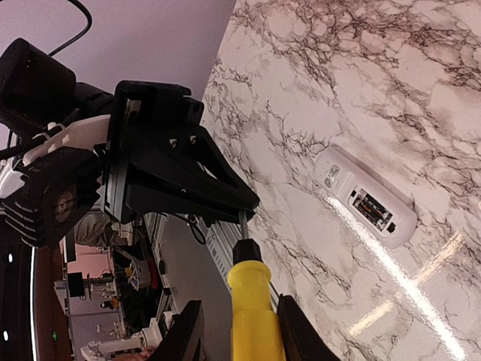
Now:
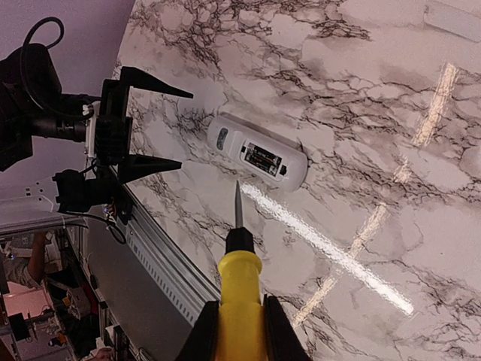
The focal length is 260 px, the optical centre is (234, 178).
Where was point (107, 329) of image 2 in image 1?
[165, 313]
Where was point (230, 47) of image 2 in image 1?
[349, 71]
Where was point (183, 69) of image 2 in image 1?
[293, 84]
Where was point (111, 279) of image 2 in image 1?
[181, 271]
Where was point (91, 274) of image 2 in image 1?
[161, 260]
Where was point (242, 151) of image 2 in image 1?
[352, 195]
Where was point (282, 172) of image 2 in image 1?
[390, 229]
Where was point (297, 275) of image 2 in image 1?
[375, 328]
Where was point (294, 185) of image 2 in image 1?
[398, 243]
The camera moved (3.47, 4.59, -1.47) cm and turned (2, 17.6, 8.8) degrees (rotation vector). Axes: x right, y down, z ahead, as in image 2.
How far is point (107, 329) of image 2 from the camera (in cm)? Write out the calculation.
Match in image 1: (165, 313)
Lens distortion: too large to triangulate
Depth by eye ≈ 73.7 cm
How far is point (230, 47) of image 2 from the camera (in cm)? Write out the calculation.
Match in image 1: (349, 71)
Lens distortion: too large to triangulate
Depth by eye ≈ 32.1 cm
